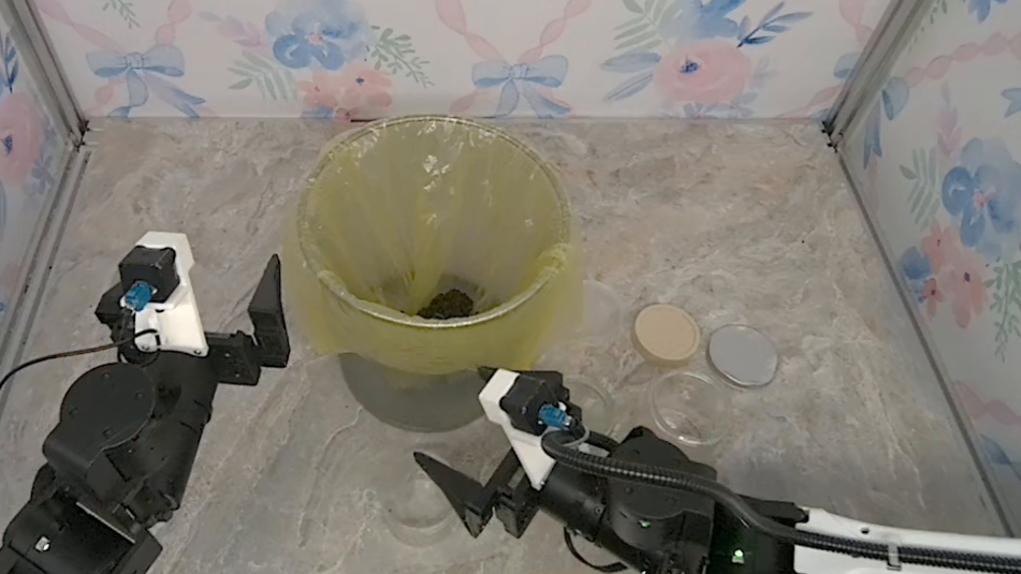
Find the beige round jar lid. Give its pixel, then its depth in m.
(664, 332), 0.992 m
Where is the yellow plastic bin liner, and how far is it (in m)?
(463, 225), 0.896 m
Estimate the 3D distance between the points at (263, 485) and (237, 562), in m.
0.082
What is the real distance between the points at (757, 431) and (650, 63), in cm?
54.8
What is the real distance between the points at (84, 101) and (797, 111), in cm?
112.0
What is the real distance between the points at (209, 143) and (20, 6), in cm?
31.0
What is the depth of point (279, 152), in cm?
119.8
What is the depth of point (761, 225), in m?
1.120
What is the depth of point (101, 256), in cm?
108.1
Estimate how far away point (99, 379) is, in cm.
49.3
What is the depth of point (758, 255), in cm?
108.6
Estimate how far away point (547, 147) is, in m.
1.211
